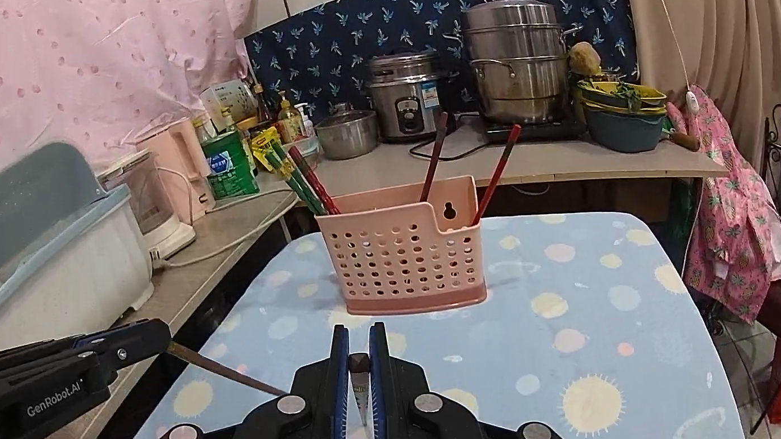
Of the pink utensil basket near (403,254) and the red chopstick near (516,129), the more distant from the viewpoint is the pink utensil basket.
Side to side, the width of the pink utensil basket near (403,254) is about 7.0 inches.
